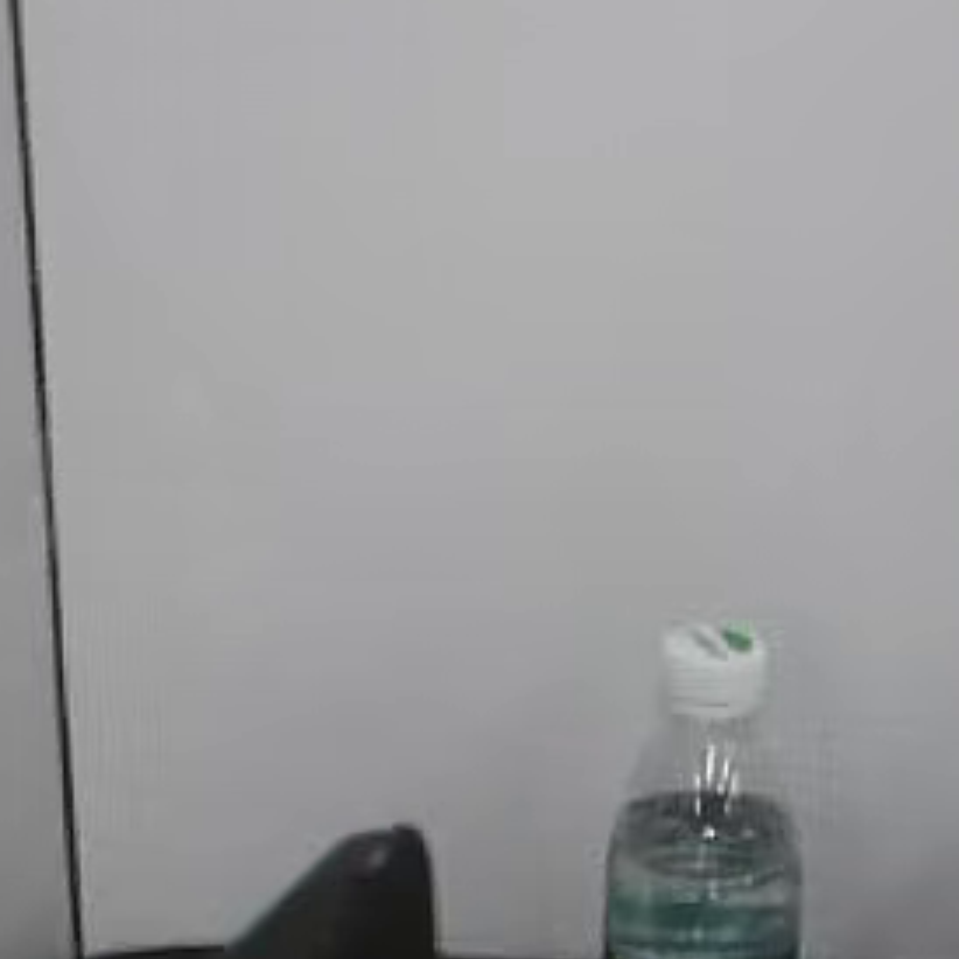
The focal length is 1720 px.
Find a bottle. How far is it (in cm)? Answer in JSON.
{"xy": [701, 880], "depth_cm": 49.4}
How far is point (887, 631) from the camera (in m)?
0.612
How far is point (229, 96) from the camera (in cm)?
58.1
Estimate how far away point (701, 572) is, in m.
0.610
